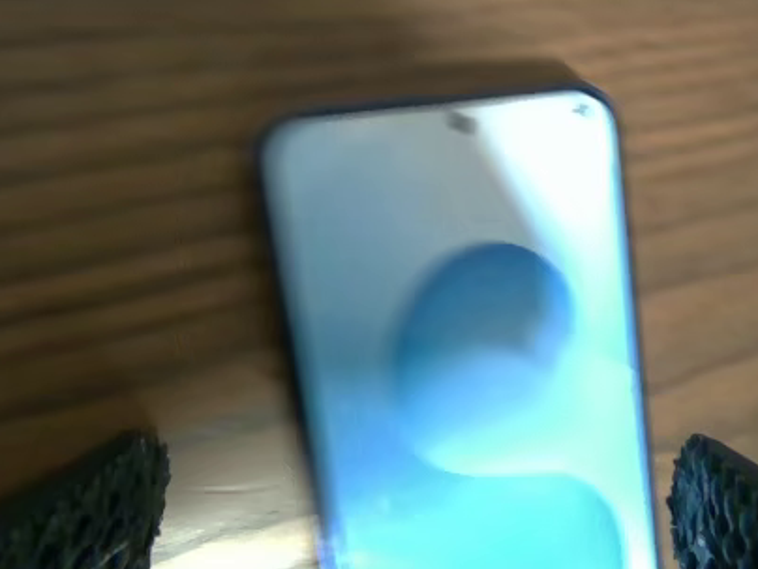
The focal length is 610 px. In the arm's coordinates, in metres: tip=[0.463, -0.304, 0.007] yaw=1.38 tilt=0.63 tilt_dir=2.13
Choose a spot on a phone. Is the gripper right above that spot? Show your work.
Phone: at (445, 201)
Going straight down, the gripper lands at: (370, 435)
Offset right in the image ≈ 0.013 m
Offset up in the image ≈ 0.042 m
Image right, in the arm's axes = (cos(yaw), sin(yaw)) = (cos(1.38), sin(1.38)) = (0.190, 0.982)
Image up, in the arm's axes = (-sin(yaw), cos(yaw)) = (-0.982, 0.190)
Move = offset right × image right + offset up × image up = 0.013 × (0.190, 0.982) + 0.042 × (-0.982, 0.190) = (-0.039, 0.021) m
Target = tip + move = (0.463, -0.304) + (-0.039, 0.021) = (0.424, -0.283) m
Length of the move = √((-0.039)² + 0.021²) = 0.044 m
Lined up (within 0.02 m)? 0.044 ≥ 0.02, so no
